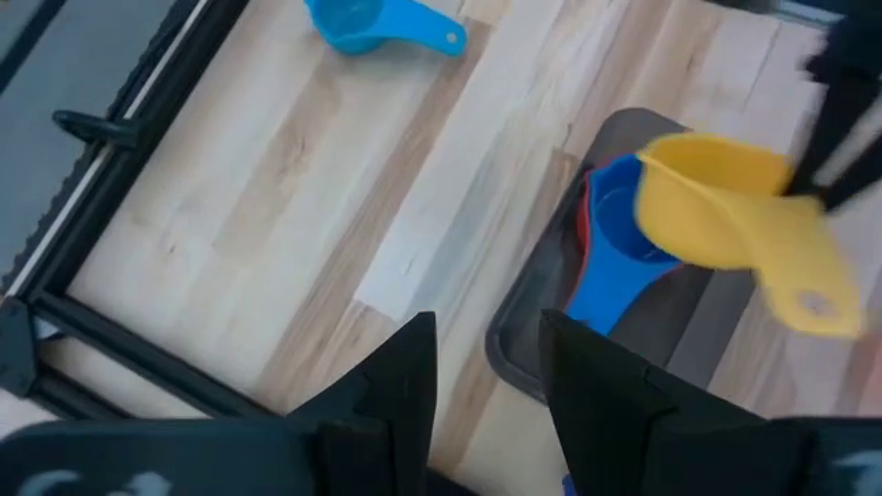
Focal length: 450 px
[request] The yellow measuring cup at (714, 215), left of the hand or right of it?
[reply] Going by the photo, right.
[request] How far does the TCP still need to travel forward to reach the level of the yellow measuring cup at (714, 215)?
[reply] 90 mm more.
